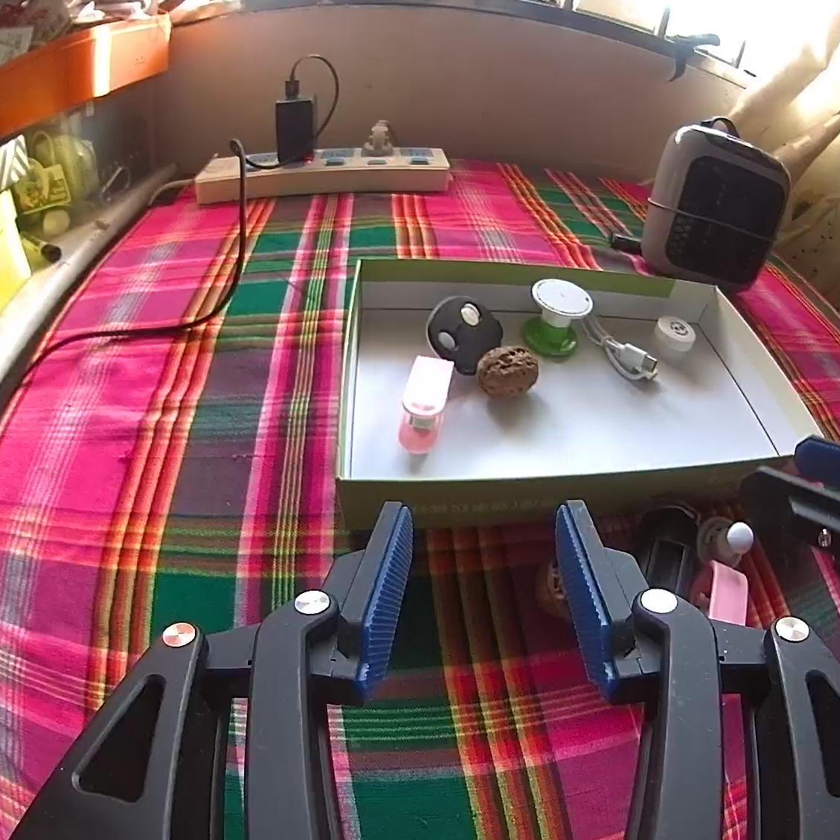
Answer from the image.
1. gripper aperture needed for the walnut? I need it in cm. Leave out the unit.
2.9
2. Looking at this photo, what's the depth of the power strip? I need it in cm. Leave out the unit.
37.9
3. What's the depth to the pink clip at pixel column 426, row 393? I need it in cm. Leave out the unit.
19.1
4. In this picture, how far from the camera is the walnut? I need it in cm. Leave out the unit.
21.2
